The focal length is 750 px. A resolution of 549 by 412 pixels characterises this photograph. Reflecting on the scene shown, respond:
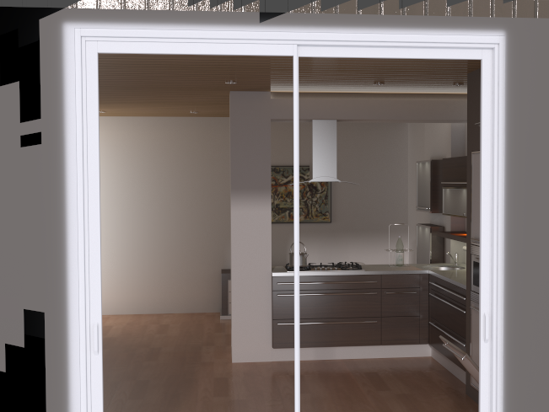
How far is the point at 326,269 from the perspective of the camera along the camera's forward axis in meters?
7.50

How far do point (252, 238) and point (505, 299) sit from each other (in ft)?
12.0

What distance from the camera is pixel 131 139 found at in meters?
10.2

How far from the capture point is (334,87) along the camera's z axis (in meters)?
7.08

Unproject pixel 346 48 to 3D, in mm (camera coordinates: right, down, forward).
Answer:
(390, -856, 4056)

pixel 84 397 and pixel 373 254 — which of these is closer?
pixel 84 397

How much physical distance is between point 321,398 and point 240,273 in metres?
1.72

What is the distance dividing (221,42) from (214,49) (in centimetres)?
5

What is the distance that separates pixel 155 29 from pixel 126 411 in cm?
328

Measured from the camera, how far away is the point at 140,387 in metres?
6.63

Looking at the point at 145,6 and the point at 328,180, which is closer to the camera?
the point at 145,6

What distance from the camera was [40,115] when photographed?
3.90 metres

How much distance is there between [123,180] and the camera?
1024 centimetres

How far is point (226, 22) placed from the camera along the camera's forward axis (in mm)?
3950

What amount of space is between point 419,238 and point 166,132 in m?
3.78

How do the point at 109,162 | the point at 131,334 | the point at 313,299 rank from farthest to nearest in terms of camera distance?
the point at 109,162
the point at 131,334
the point at 313,299

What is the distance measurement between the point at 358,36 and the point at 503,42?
81 cm

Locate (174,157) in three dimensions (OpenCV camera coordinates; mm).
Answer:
(-1369, -657, 10287)

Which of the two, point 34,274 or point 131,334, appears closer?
point 34,274

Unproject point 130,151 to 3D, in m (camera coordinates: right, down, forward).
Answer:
(-1.96, -0.74, 10.24)

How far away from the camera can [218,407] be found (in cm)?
600

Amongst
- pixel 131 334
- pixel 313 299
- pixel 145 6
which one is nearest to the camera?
pixel 145 6

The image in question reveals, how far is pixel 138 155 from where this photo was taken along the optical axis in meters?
10.3
